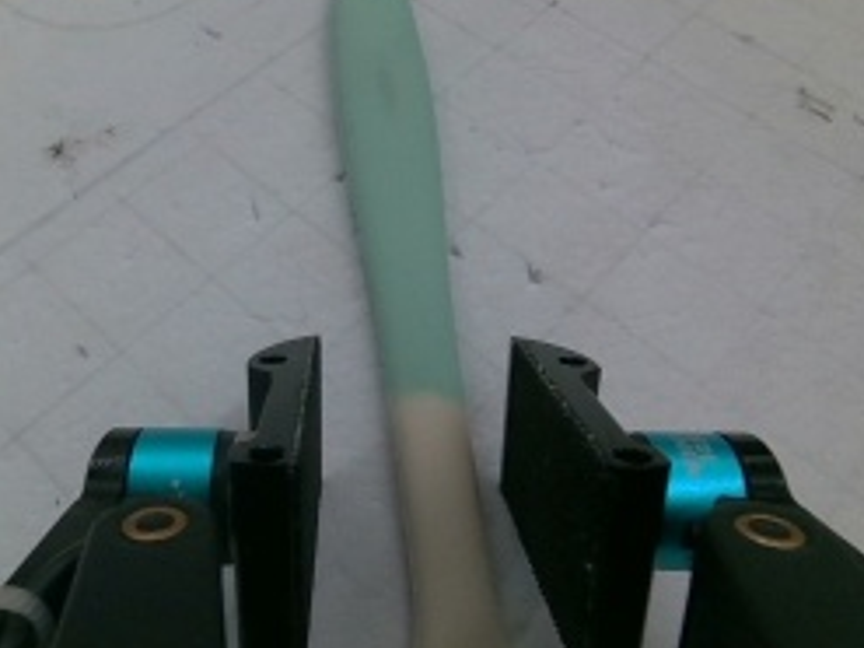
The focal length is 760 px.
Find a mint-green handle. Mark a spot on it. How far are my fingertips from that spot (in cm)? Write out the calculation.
Where the fingertips would meet: at (407, 418), depth ≈ 11.4 cm
Mint-green handle: at (383, 82), depth ≈ 14.2 cm
Forward = object depth − fingertip depth = 14.2 − 11.4 = 2.8 cm
Right of the fingertips ≈ -0.2 cm
Down from the fingertips ≈ -6.1 cm
Straight-line distance = √(forward² + right² + down²) = √(2.8² + (-0.2)² + (-6.1)²) = 6.7 cm
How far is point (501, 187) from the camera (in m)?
0.139
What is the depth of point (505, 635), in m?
0.102
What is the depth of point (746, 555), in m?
0.064
